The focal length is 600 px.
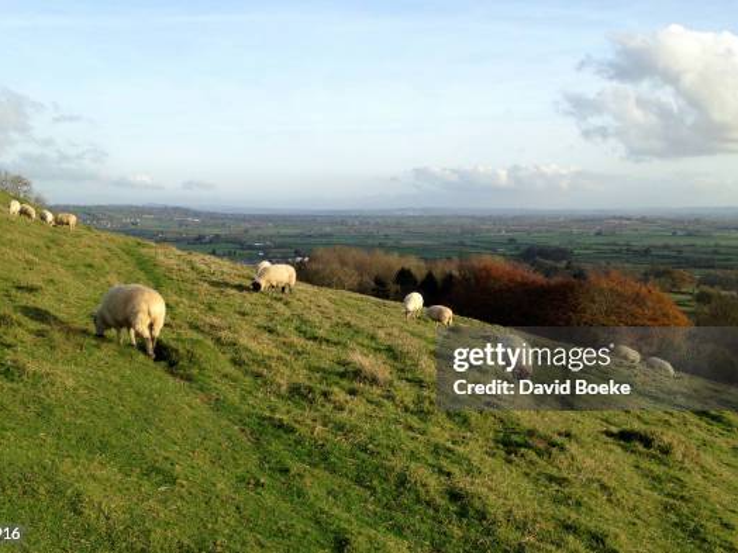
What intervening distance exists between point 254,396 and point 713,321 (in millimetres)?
58328

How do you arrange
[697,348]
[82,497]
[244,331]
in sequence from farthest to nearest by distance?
[697,348] → [244,331] → [82,497]

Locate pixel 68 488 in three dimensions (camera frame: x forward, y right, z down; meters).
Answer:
(10.22, -5.20, 3.68)

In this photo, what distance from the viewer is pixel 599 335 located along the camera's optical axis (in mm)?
54670

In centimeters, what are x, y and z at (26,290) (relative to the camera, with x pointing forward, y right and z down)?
(2021, -1175, 49)

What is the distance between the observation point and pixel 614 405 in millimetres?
25411

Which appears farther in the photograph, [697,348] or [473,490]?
[697,348]

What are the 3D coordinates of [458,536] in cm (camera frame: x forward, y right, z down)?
(1243, 186, 542)

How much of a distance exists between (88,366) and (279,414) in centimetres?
517

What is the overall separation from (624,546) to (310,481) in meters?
7.18

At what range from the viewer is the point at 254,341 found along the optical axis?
21262mm

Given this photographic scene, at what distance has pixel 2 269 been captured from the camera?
21854mm

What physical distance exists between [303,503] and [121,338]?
8539mm

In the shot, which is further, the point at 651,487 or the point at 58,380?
the point at 651,487

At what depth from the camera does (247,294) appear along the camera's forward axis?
29341mm

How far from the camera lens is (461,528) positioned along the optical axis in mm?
12776

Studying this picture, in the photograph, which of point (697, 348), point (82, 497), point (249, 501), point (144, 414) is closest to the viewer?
point (82, 497)

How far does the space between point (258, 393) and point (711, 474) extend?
14789 mm

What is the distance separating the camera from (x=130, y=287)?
57.3 feet

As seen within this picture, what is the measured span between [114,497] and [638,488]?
1387 cm

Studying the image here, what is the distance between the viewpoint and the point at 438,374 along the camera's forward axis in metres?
22.1

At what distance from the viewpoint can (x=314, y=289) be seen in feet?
128

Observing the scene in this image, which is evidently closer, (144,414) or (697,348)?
(144,414)
